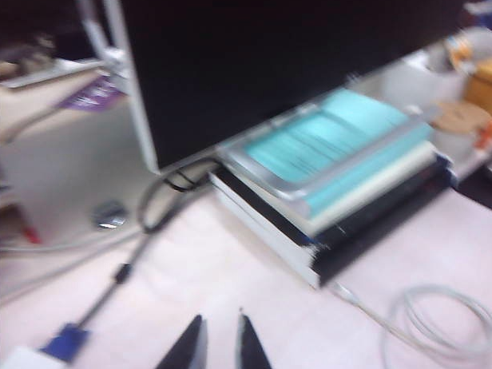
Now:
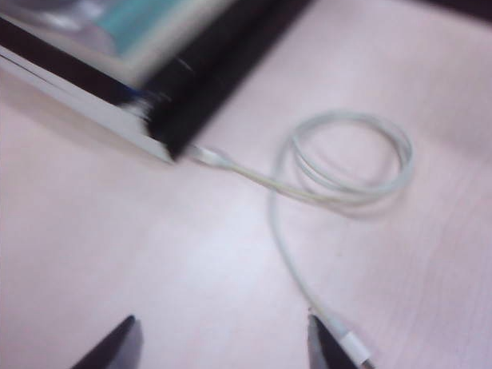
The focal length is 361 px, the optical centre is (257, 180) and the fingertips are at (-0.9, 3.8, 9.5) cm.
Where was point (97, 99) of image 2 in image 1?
[288, 239]
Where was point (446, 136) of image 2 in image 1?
out of view
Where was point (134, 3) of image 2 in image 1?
[325, 192]
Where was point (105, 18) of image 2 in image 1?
[309, 197]
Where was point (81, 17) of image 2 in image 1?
[295, 194]
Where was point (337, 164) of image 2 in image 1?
[437, 323]
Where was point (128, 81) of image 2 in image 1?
[308, 233]
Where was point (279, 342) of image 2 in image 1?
out of view
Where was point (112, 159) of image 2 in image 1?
[279, 276]
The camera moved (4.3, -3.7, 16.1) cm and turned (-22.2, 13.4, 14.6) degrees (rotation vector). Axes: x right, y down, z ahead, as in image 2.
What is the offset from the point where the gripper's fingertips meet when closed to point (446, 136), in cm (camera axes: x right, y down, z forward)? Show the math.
Match in image 1: out of view, so can't triangulate
Depth ≈ 29.1 cm
Right of the camera = (x - centre x) * depth / focal length = (446 - 257) * 29.1 / 361 = 15.2 cm
Down from the camera = (y - centre y) * depth / focal length = (136 - 180) * 29.1 / 361 = -3.5 cm
From the fingertips = (right, down, depth) - fingertips = (15.2, -3.5, 29.1) - (-0.9, 3.8, 9.5) = (16.1, -7.3, 19.6) cm
Would closing now pinch that exact spot? no
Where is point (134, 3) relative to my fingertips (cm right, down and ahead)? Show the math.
Match in image 1: (325, 192)
Lens distortion: small
With the camera's turn undone = (325, 192) rotated by (22.2, -13.4, -14.6) degrees = (224, 41)
Disparity in x = 224 - 134 = 90 px
Pixels from centre = 224 - 257 = -33 px
Depth = (focal length * move right - pixels from centre * move ahead) / disparity = (361 * 4.3 - (-33) * 16.1) / 90 = (1552.3 - (-531.3)) / 90 = 2083.6 / 90 = 23.2 cm
Right of the camera = (x - centre x) * depth / focal length = (134 - 257) * 23.2 / 361 = -7.9 cm
Down from the camera = (y - centre y) * depth / focal length = (3 - 180) * 23.2 / 361 = -11.4 cm
From the fingertips = (right, down, depth) - fingertips = (-7.9, -11.4, 23.2) - (-0.9, 3.8, 9.5) = (-7.0, -15.2, 13.7) cm
Would closing now pinch that exact spot? no
